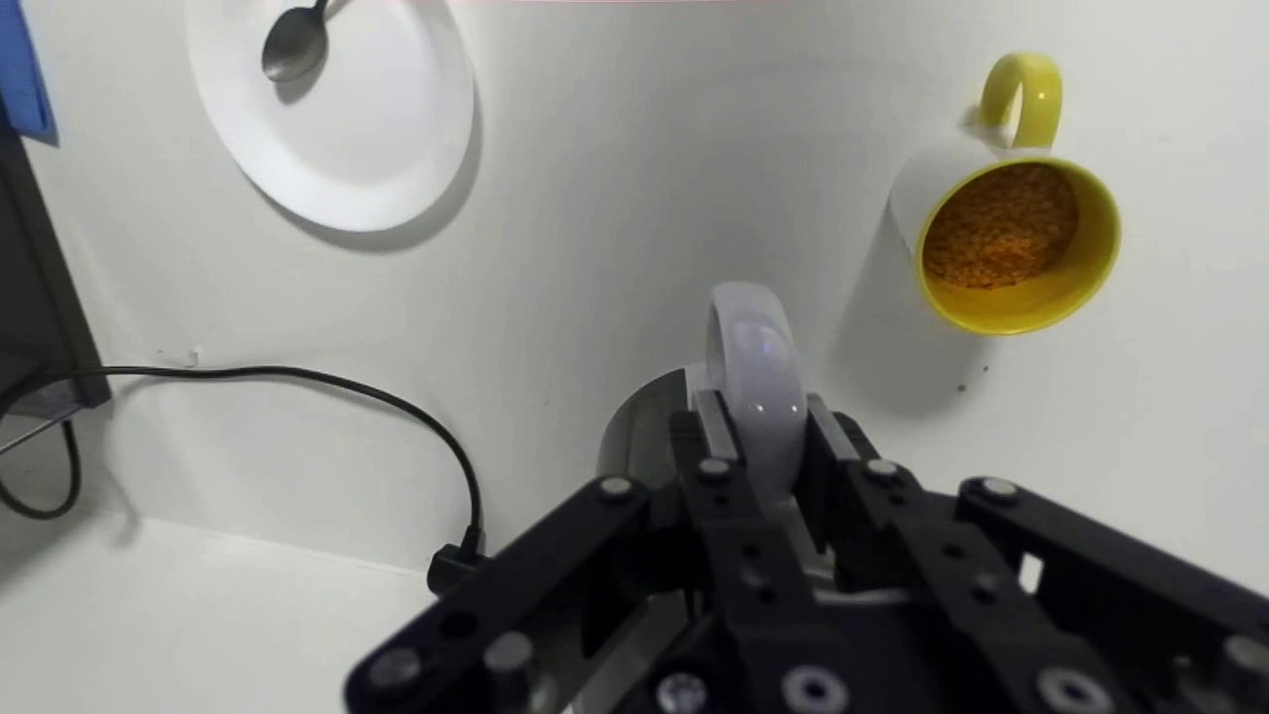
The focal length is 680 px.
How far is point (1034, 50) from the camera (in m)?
0.34
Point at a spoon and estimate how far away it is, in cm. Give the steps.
Position in the image: (292, 53)
Edges: (266, 41), (327, 41)
Size in the image = 327 - 266 = 61 px
Physical size ≈ 3.6 cm
Depth = focal length × physical size / size in the image = 680 × 3.6 / 61 = 40.1 cm
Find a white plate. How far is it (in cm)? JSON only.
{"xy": [350, 147], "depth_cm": 43.9}
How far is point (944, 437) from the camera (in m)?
0.45
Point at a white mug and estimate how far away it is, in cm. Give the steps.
Position in the image: (750, 353)
Edges: (723, 397), (801, 382)
Size in the image = √((801 - 723)² + (397 - 382)²) = 79 px
Physical size ≈ 1.9 cm
Depth = focal length × physical size / size in the image = 680 × 1.9 / 79 = 16.4 cm
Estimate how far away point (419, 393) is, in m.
0.52
